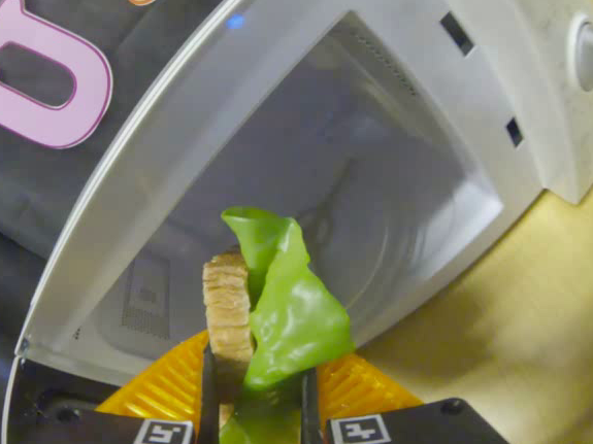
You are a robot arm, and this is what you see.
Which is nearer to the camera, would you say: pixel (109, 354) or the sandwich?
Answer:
sandwich
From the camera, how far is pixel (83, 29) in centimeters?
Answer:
34.5
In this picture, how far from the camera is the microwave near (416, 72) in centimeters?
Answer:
12.3
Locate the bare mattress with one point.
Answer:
Not visible.
